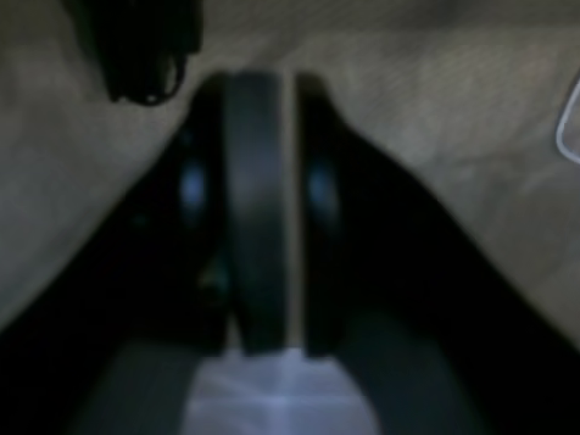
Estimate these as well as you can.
Which object has the greater depth, the spot at pixel <202, 15> or the spot at pixel <478, 180>? -> Farther: the spot at pixel <478, 180>
Distance from camera to the spot at pixel <6, 196> minus distance to the spot at pixel <330, 53>: what is it? -> My estimate is 12.2 centimeters.
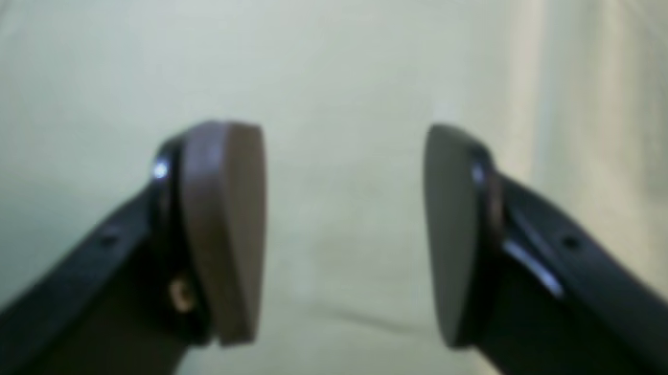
Which object has the greater depth, the spot at pixel <111, 44> or the spot at pixel <206, 258>? -> Farther: the spot at pixel <111, 44>
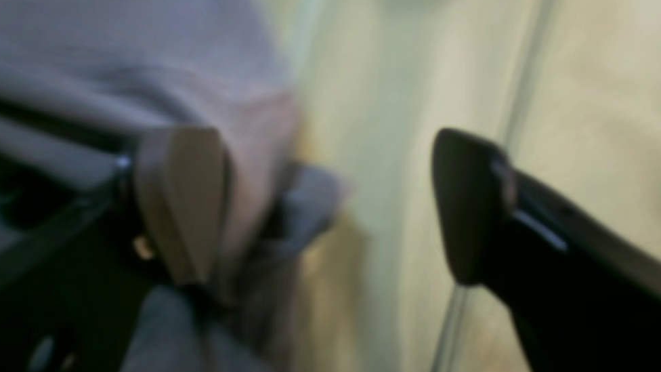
Which object has the greater depth, the t-shirt at pixel <96, 59> or the spot at pixel <328, 110>? -> Farther: the spot at pixel <328, 110>
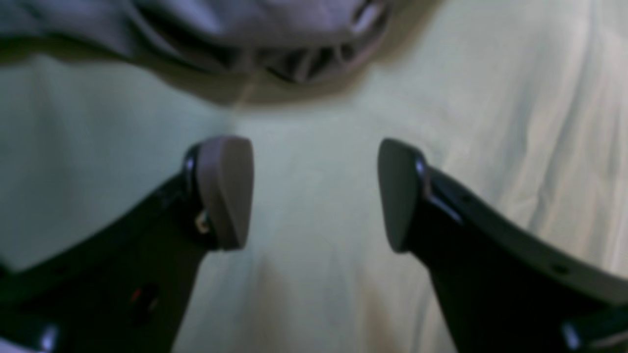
Which object has the greater depth, the spot at pixel <505, 49> or the spot at pixel <14, 102>? -> Farther: the spot at pixel <505, 49>
